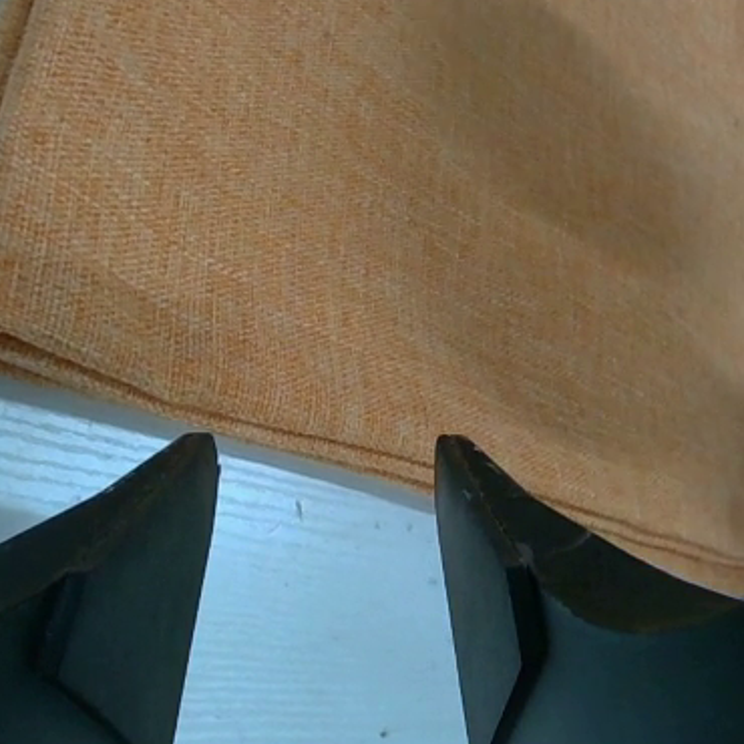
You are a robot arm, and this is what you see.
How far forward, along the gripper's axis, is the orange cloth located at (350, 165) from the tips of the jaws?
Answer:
13.3 centimetres ahead.
